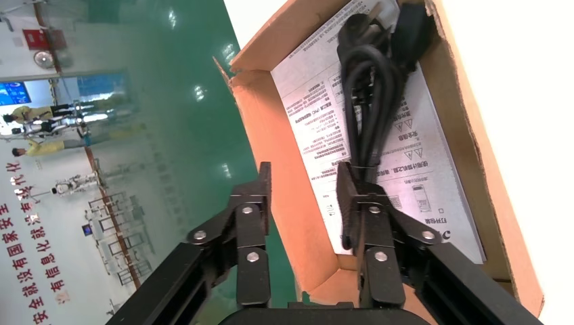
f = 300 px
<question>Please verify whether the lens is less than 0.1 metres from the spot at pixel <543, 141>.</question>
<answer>Nope.</answer>
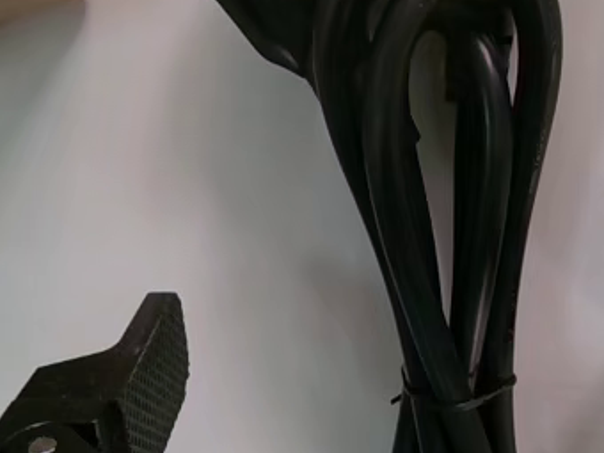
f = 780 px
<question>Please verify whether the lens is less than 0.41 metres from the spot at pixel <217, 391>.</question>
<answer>Yep.</answer>
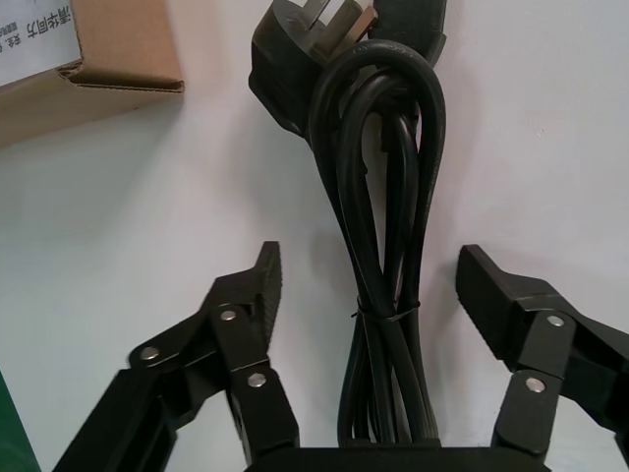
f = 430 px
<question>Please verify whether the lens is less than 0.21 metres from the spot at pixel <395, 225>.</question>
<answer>Yep.</answer>
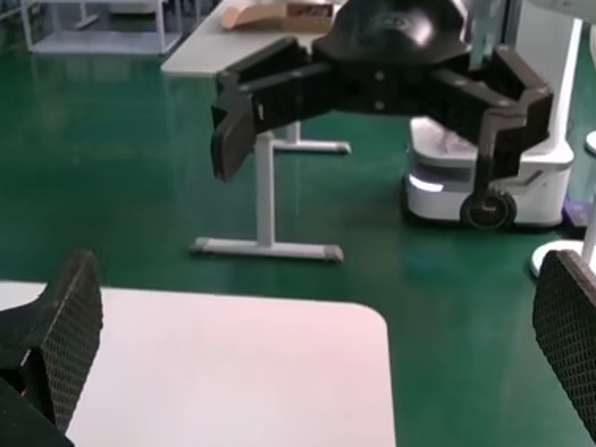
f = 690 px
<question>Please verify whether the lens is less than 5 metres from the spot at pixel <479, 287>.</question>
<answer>Yep.</answer>
